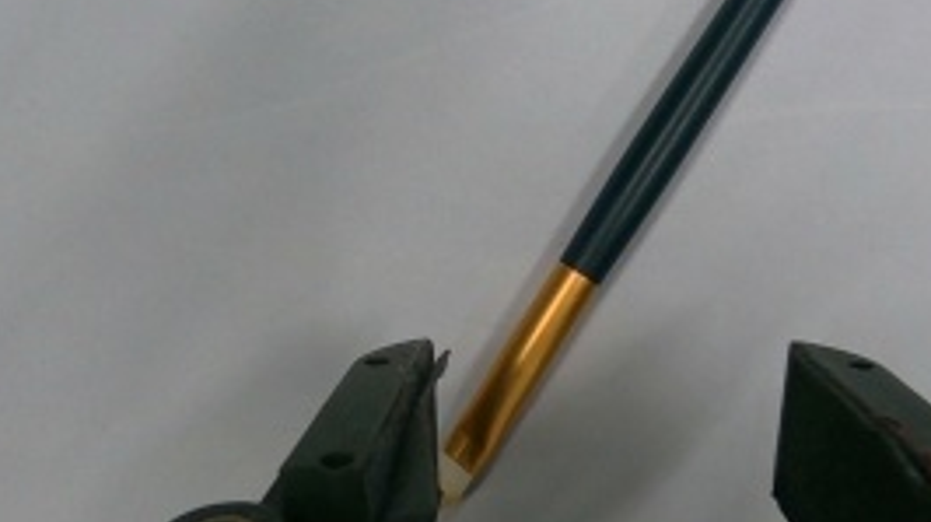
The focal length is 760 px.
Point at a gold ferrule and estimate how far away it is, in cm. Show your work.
Position in the image: (547, 320)
Opposite edges: (460, 465), (577, 274)
Size in pixels = sqrt((577 - 460)**2 + (465 - 274)**2) = 224 px
Real size ~ 3.5 cm
Distance = focal length * real size / size in pixels = 760 * 3.5 / 224 = 11.9 cm
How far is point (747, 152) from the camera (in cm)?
11.9
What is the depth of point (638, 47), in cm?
11.5
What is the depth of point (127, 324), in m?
0.119
